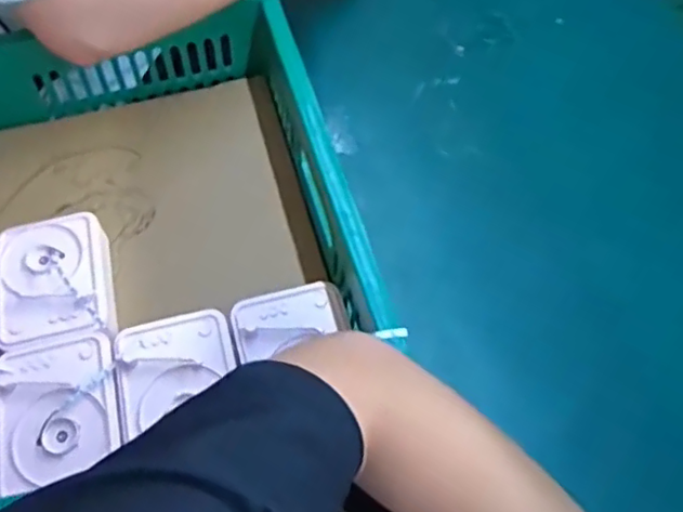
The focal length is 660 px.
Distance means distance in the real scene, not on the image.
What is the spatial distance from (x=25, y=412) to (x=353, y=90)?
438 millimetres

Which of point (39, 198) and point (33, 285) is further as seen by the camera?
point (39, 198)

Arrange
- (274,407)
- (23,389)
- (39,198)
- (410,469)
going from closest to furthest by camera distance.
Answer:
(274,407)
(410,469)
(23,389)
(39,198)

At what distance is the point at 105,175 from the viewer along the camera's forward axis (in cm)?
68.0

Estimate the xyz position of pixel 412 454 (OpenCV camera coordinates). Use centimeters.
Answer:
(3.6, 10.3, 35.8)

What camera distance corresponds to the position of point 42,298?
1.810ft

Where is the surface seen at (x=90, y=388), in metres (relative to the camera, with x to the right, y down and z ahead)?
(-0.202, 0.105, 0.514)

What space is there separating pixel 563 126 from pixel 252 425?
1.623 ft

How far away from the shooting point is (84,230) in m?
0.59

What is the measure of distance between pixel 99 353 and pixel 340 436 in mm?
275

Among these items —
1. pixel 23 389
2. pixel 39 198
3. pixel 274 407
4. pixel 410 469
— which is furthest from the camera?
pixel 39 198

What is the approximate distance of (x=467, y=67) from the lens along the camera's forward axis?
708 millimetres

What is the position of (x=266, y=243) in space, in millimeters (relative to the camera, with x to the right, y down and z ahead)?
(-81, -15, 697)

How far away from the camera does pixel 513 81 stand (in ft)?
2.29

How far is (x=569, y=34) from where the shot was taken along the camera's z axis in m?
0.73

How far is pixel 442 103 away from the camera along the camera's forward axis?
69.1 centimetres

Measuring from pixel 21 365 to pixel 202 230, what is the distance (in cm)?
22.4

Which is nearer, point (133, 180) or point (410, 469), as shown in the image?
point (410, 469)

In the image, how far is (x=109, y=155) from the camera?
0.69 metres

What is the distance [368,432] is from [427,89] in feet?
1.42

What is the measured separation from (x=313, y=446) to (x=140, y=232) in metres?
0.39

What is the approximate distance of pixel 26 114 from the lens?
706mm
